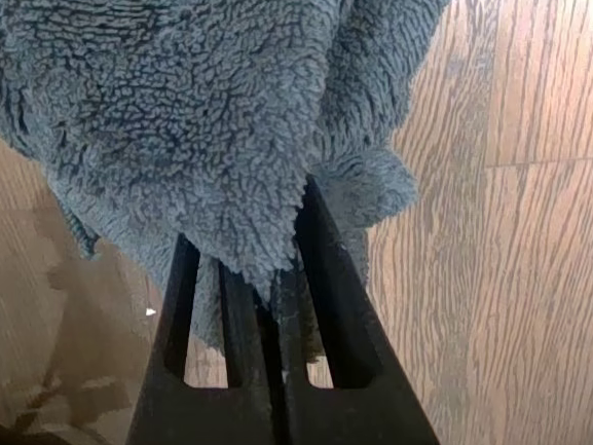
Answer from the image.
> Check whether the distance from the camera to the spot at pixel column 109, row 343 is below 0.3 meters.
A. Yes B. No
B
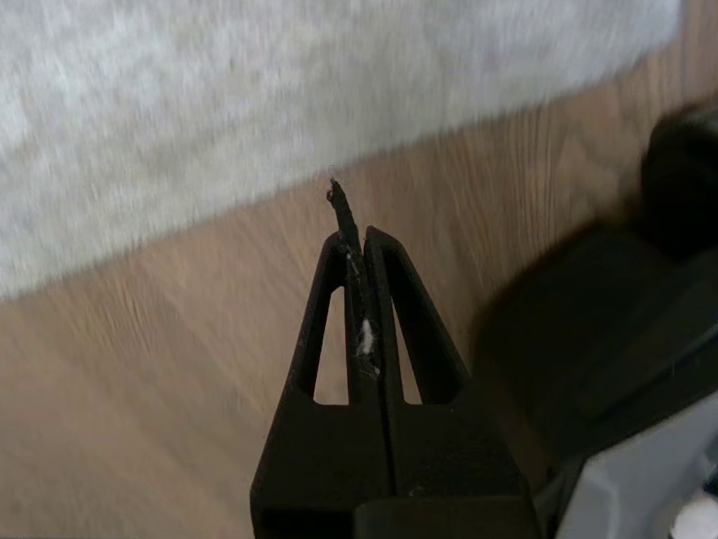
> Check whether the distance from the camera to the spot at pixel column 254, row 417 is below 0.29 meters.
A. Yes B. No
B
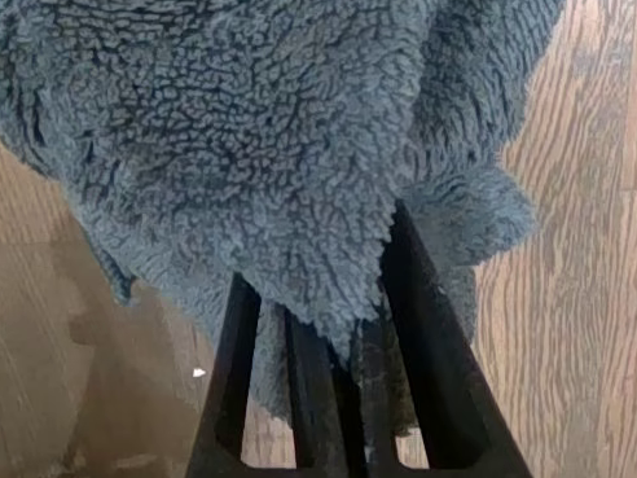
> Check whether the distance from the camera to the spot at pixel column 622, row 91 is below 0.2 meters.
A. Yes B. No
B
